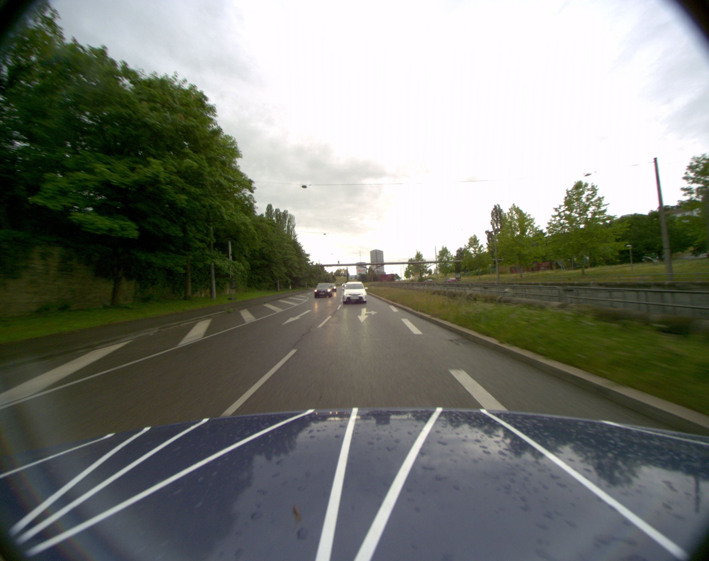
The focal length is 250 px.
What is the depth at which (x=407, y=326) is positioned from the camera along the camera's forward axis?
30.2 ft

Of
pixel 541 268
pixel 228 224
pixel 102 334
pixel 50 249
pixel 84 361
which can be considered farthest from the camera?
pixel 541 268

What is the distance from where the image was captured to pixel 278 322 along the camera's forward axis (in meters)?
11.2

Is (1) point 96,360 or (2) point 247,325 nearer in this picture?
(1) point 96,360

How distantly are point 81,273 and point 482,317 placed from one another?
63.6ft

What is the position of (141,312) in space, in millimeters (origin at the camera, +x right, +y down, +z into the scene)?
(-11818, 1601, 13696)

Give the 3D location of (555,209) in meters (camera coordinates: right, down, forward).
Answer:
(27.72, -10.28, 34.65)

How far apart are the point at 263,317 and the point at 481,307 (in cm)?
1031

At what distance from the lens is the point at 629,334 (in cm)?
460

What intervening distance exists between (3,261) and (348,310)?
48.9 feet

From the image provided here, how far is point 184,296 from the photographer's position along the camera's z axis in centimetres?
1992

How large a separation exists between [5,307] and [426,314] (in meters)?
17.6

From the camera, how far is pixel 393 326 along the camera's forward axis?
30.7 feet

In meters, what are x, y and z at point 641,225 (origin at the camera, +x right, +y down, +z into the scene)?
(60.19, -12.06, 52.40)

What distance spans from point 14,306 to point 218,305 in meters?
9.00

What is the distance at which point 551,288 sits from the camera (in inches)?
811

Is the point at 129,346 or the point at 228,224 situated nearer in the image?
the point at 129,346

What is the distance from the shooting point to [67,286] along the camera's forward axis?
41.7 ft

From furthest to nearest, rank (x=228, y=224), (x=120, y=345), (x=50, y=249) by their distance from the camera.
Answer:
1. (x=228, y=224)
2. (x=50, y=249)
3. (x=120, y=345)

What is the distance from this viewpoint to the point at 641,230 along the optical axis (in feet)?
183

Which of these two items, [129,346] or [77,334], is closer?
[129,346]

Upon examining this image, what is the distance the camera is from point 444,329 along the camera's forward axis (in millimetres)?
7978

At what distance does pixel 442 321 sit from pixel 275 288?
40703 millimetres
